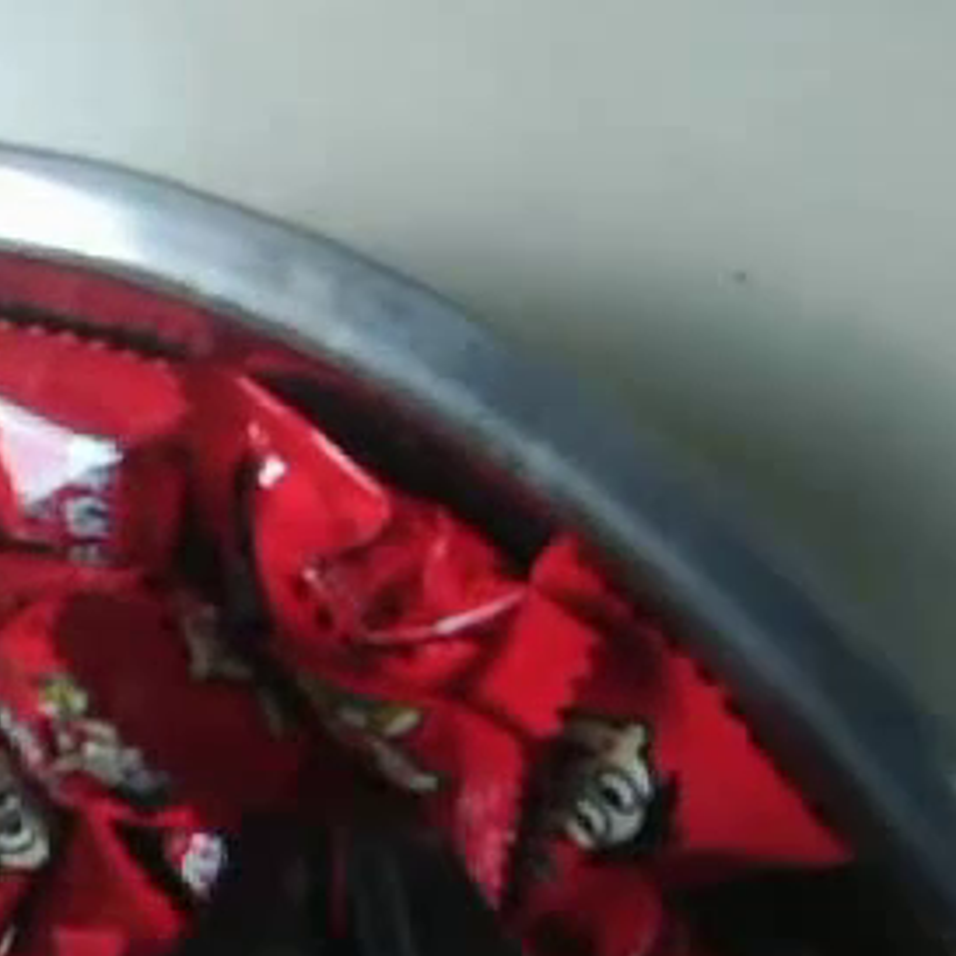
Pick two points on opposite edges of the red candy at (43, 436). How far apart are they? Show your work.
True size ≈ 1.9 cm
Edges: (22, 543), (63, 337)
Apparent size = √((63 − 22)² + (543 − 337)²) = 210 px
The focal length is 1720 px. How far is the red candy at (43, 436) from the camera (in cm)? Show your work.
Distance = focal length × true size ÷ apparent size = 1720 × 1.9 ÷ 210 = 15.6 cm
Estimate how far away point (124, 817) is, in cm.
14.0
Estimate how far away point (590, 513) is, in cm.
11.6
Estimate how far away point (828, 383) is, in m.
0.15
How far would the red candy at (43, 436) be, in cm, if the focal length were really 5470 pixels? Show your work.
Distance = focal length × true size ÷ apparent size = 5470 × 1.9 ÷ 210 = 49.5 cm
